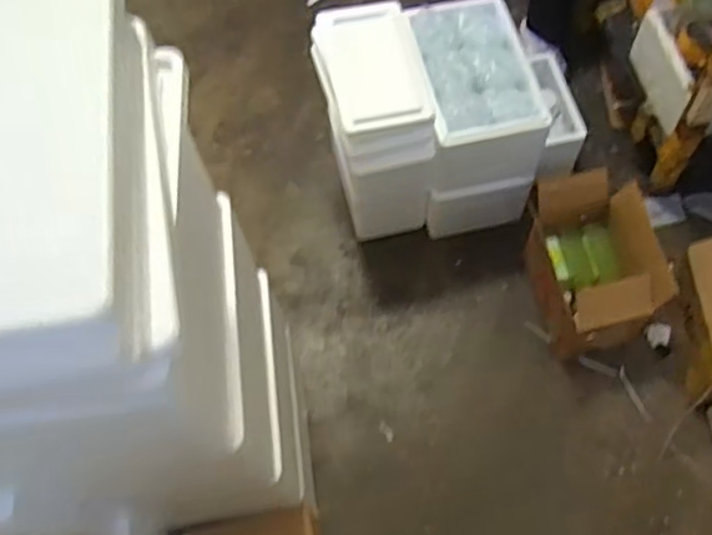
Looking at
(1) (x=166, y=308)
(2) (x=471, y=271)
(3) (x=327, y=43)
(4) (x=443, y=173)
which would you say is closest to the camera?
(1) (x=166, y=308)

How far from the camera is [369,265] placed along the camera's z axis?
5.203ft

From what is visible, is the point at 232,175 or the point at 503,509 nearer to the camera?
the point at 503,509

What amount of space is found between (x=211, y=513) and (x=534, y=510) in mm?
691

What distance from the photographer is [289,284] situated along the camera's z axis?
157.0cm

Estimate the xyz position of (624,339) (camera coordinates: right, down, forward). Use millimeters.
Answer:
(557, 150, 1403)

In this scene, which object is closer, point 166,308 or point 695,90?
point 166,308

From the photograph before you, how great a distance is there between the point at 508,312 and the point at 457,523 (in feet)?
1.48

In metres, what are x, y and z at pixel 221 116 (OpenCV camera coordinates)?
(-0.320, -0.361, 1.761)

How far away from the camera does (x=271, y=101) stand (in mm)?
1785

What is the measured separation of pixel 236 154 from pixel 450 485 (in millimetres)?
915

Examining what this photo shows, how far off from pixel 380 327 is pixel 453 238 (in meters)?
0.27

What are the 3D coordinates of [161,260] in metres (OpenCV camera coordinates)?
(-0.149, -0.005, 0.565)

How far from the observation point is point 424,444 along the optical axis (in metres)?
1.41

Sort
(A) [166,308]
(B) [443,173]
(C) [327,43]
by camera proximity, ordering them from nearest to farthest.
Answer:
(A) [166,308], (C) [327,43], (B) [443,173]

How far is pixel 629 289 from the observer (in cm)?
128.2

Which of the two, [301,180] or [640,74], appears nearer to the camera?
[640,74]

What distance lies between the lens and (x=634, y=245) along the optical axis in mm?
1303

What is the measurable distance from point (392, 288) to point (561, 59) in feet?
2.33

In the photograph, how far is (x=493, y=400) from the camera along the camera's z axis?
1430 mm

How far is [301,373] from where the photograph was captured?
1.46 m

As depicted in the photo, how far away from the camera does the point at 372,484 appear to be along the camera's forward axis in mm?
1382

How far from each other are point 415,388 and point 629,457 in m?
0.45
